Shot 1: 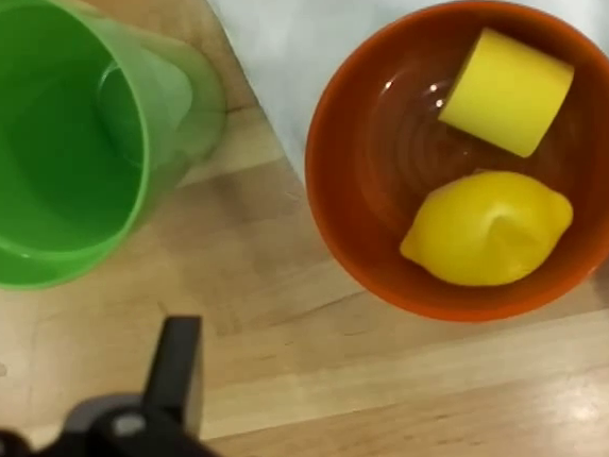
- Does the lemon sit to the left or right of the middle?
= right
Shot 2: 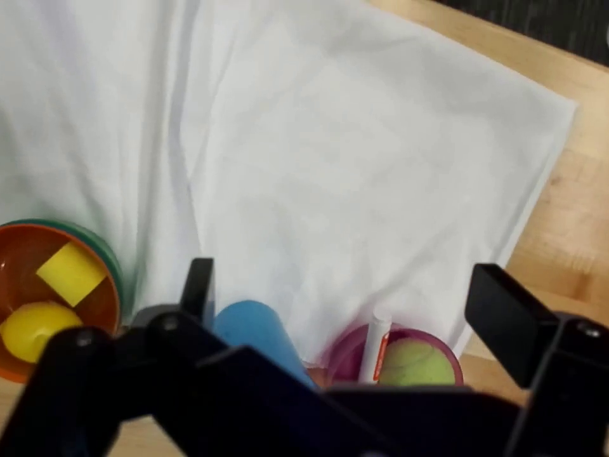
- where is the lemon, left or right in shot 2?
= left
